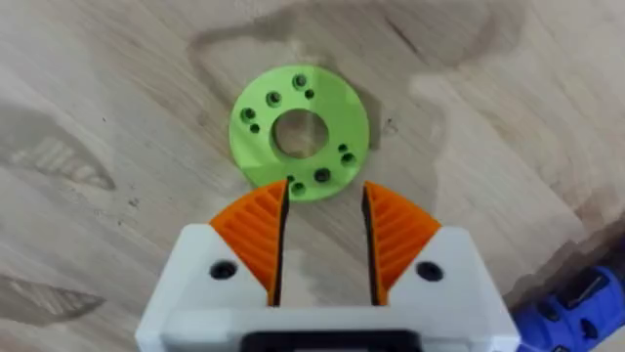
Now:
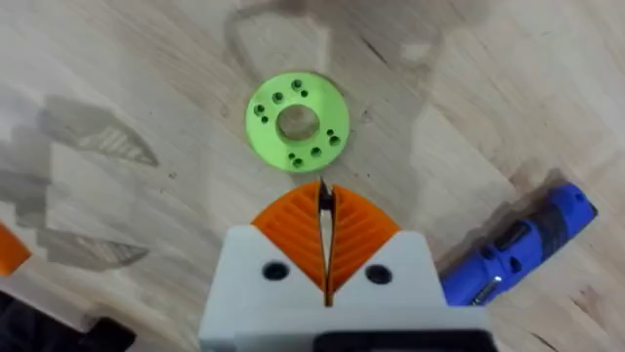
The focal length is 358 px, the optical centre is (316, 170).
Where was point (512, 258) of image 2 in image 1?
[583, 320]
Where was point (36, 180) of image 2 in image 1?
out of view
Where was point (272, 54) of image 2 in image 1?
[267, 41]
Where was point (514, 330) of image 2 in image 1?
out of view
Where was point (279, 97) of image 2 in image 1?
[276, 98]
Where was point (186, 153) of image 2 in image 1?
[151, 173]
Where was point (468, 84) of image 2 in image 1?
[526, 85]
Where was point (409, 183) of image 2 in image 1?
[445, 215]
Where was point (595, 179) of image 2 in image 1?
out of view
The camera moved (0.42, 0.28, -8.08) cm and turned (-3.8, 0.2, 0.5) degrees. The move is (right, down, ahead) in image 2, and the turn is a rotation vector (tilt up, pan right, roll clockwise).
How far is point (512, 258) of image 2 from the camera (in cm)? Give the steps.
Same point in image 1: (583, 320)
Lens distortion: small
Without the rotation = (583, 320) rotated by (3.8, -0.2, -0.5) degrees = (576, 290)
Disparity in x = 576 − 512 = 64 px
Pixels from centre = 576 − 316 = 260 px
Depth = (focal length × move right − pixels from centre × move ahead) / disparity = (358 × 0.42 − 260 × (-8.08)) / 64 = (150.36 − (-2100.8)) / 64 = 2251.16 / 64 = 35.2 cm
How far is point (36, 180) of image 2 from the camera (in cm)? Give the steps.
Same point in image 1: out of view, so can't triangulate
Depth by eye ≈ 34.1 cm
